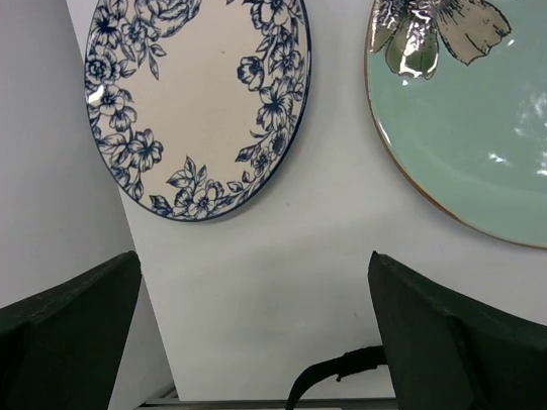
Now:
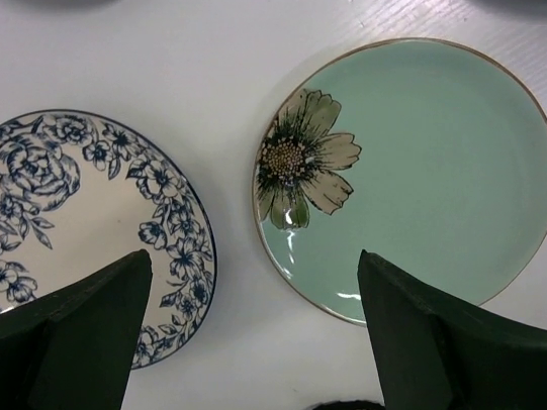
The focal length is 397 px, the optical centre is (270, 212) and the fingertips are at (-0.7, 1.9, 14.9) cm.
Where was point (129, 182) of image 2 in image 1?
[245, 8]
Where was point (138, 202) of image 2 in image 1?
[246, 32]
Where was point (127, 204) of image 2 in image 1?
[236, 33]
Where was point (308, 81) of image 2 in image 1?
out of view
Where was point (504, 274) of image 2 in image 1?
out of view
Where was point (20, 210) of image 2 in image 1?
[144, 35]
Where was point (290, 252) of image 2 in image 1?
[398, 108]
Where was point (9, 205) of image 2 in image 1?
[137, 29]
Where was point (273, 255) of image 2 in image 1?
[375, 105]
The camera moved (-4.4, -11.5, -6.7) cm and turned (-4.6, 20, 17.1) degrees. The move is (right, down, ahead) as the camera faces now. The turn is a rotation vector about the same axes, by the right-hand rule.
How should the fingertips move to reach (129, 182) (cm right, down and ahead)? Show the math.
In image 1: (245, 8)
Lens distortion: small
Without the rotation = (245, 8) rotated by (4.6, -20, -17.1) degrees = (15, -20)
Shift in y = -20 - 182 = -202 px
Pixels from centre = -20 - 212 = -232 px
Depth = (focal length * move down - pixels from centre * move ahead) / shift = (397 * (-11.5) - (-232) * (-6.7)) / (-202) = (-4565.5 - 1554.4) / (-202) = -6119.9 / (-202) = 30.3 cm
Right of the camera = (x - centre x) * depth / focal length = (129 - 270) * 30.3 / 397 = -10.8 cm
Down from the camera = (y - centre y) * depth / focal length = (182 - 212) * 30.3 / 397 = -2.3 cm
Offset = (right, down, depth) - fingertips = (-10.8, -2.3, 30.3) - (-0.7, 1.9, 14.9) = (-10.1, -4.2, 15.4) cm
Between the fingers? no
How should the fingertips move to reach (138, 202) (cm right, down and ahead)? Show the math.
In image 1: (246, 32)
Lens distortion: small
Without the rotation = (246, 32) rotated by (4.6, -20, -17.1) degrees = (27, 9)
Shift in y = 9 - 202 = -193 px
Pixels from centre = 9 - 212 = -203 px
Depth = (focal length * move down - pixels from centre * move ahead) / shift = (397 * (-11.5) - (-203) * (-6.7)) / (-193) = (-4565.5 - 1360.1) / (-193) = -5925.6 / (-193) = 30.7 cm
Right of the camera = (x - centre x) * depth / focal length = (138 - 270) * 30.7 / 397 = -10.2 cm
Down from the camera = (y - centre y) * depth / focal length = (202 - 212) * 30.7 / 397 = -0.8 cm
Offset = (right, down, depth) - fingertips = (-10.2, -0.8, 30.7) - (-0.7, 1.9, 14.9) = (-9.5, -2.7, 15.8) cm
Between the fingers? no
